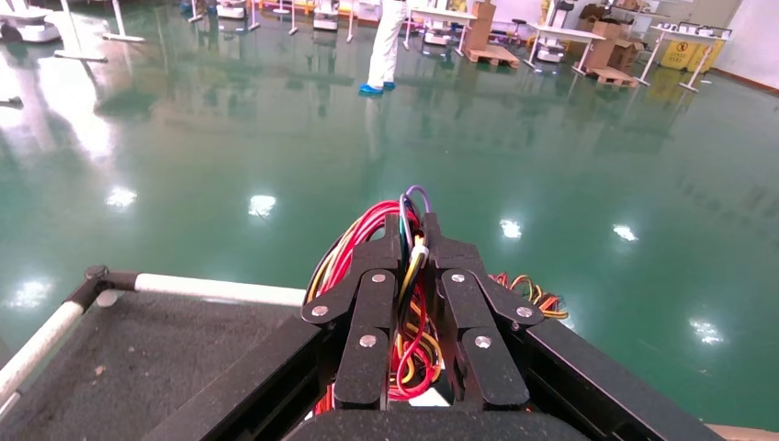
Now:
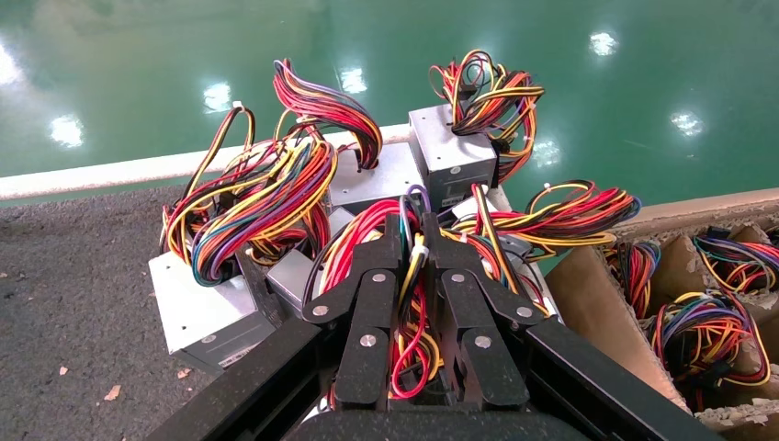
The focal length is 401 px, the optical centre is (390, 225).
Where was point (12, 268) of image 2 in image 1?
[138, 346]
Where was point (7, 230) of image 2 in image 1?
[141, 313]
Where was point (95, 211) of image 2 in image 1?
[207, 314]
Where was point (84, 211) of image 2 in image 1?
[199, 312]
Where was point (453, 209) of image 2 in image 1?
hidden
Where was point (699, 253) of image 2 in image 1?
out of view
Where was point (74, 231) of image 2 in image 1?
[189, 326]
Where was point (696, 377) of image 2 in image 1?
out of view
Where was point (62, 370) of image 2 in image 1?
out of view
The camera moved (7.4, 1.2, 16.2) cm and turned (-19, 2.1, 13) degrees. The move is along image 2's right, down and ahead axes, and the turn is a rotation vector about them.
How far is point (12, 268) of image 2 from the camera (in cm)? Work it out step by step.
Match in image 1: (138, 346)
Lens distortion: small
Without the rotation = (138, 346) rotated by (19, -2.1, -13) degrees = (152, 264)
Disparity in x = 152 − 12 = 140 px
Pixels from centre = 152 − 390 = -238 px
Depth = (focal length × move right − pixels from centre × move ahead) / disparity = (401 × 7.4 − (-238) × 16.2) / 140 = (2967.4 − (-3855.6)) / 140 = 6823 / 140 = 48.7 cm
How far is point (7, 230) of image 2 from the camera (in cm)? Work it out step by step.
Match in image 1: (141, 313)
Lens distortion: small
Without the rotation = (141, 313) rotated by (19, -2.1, -13) degrees = (142, 235)
Disparity in x = 142 − 7 = 135 px
Pixels from centre = 142 − 390 = -248 px
Depth = (focal length × move right − pixels from centre × move ahead) / disparity = (401 × 7.4 − (-248) × 16.2) / 135 = (2967.4 − (-4017.6)) / 135 = 6985 / 135 = 51.7 cm
